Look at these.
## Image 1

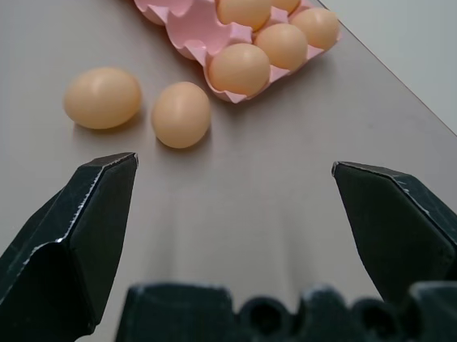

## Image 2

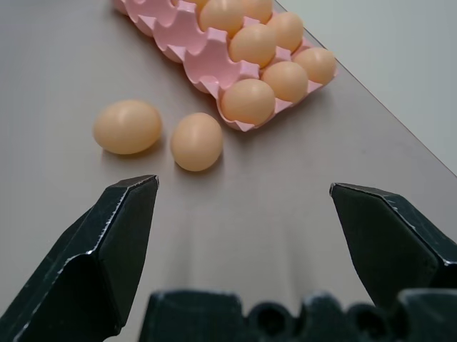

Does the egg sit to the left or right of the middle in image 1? left
